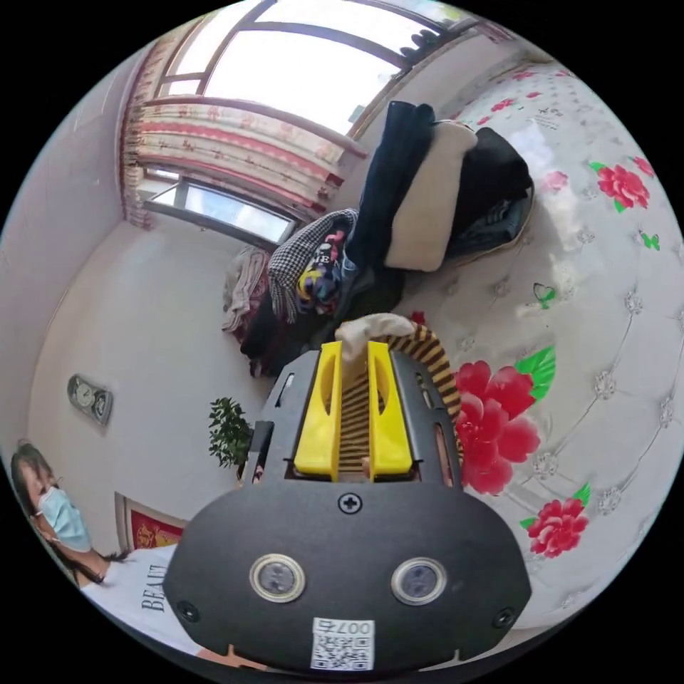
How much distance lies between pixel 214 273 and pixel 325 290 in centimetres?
181.7

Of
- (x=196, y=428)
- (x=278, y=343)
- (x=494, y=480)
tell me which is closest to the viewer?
(x=494, y=480)

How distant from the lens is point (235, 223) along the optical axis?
1474 millimetres

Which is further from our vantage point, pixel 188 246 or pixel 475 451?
pixel 188 246

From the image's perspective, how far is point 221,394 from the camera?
1581 millimetres

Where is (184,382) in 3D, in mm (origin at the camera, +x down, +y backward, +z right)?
(299, -1441, -1409)

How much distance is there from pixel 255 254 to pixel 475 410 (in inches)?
73.44

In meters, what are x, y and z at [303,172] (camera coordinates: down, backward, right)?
(-1.381, -1.200, -0.312)

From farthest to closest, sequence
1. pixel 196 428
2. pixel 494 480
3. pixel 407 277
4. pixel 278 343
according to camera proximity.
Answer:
pixel 196 428 > pixel 278 343 > pixel 407 277 > pixel 494 480

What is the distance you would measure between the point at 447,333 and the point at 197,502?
87.01 inches

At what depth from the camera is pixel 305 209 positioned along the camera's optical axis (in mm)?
1528

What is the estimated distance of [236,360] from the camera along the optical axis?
172.8 centimetres

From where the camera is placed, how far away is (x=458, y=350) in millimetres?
424

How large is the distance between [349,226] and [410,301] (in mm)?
387

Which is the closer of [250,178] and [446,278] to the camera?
[446,278]

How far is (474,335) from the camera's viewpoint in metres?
0.394

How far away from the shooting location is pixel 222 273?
71.43 inches

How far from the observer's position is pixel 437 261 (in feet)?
1.501

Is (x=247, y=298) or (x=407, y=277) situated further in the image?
(x=247, y=298)

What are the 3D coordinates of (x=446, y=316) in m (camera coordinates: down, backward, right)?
(-0.084, -0.489, 0.272)

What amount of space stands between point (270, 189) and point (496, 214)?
5.736 feet

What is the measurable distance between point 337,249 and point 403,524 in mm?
737

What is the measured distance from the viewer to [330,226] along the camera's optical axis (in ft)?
2.220
